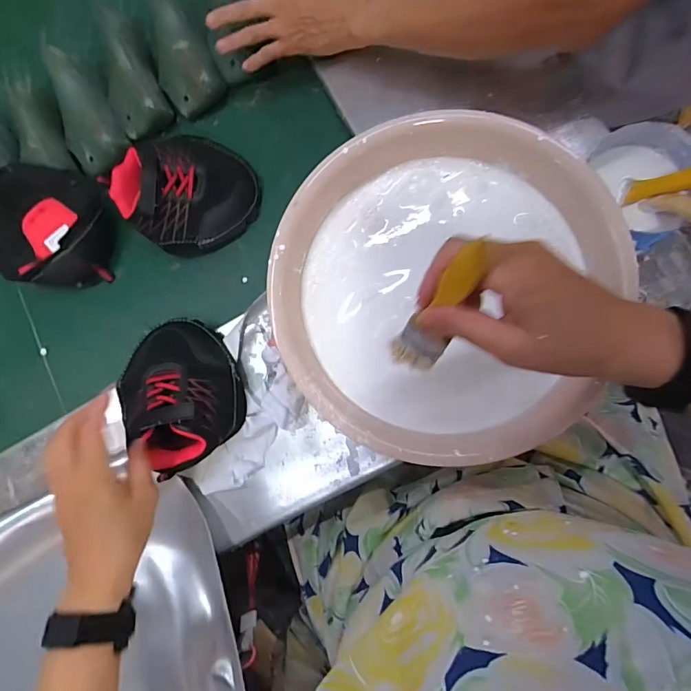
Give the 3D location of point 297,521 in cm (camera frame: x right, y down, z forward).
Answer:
(-6.2, 22.6, 57.5)

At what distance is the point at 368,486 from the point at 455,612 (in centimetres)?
29.3

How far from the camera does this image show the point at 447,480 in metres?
0.496

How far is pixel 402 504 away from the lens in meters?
0.488

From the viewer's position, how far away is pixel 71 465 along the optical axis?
38.0 cm

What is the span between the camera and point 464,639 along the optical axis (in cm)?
22.6

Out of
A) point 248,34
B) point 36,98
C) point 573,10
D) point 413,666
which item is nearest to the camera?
point 413,666

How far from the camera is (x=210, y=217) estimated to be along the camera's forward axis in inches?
22.27

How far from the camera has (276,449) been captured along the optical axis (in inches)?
20.57

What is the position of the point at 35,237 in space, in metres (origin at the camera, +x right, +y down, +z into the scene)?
(-0.410, -0.142, 0.591)

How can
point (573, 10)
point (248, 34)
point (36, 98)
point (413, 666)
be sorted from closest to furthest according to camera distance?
point (413, 666) → point (573, 10) → point (248, 34) → point (36, 98)

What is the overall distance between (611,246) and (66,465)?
0.505 metres

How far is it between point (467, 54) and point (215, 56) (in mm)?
335

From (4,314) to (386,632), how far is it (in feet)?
2.213

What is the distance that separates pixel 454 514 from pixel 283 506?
200 mm

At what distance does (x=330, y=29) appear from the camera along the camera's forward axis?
51.7 centimetres

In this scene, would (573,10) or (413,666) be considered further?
(573,10)

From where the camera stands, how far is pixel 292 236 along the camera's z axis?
423 millimetres

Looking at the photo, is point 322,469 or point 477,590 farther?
point 322,469

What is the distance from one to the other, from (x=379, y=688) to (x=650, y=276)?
1.550ft

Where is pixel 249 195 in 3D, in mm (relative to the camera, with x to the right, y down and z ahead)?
(-123, -192, 574)

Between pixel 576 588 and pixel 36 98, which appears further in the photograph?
pixel 36 98

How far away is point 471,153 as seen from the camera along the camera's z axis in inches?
17.23
